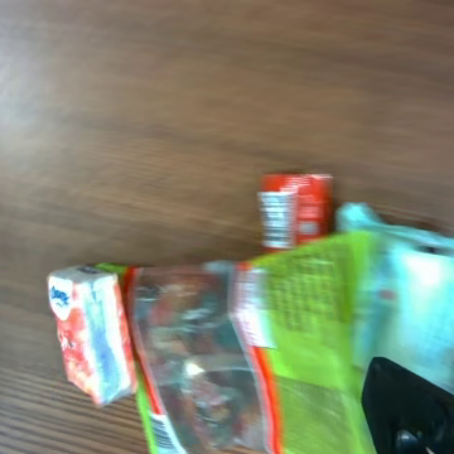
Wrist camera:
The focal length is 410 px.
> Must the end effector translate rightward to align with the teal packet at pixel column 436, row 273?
Yes
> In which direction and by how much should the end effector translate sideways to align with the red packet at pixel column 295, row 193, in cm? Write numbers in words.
Right: seven centimetres
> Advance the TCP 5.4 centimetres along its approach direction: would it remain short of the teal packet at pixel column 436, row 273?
Yes
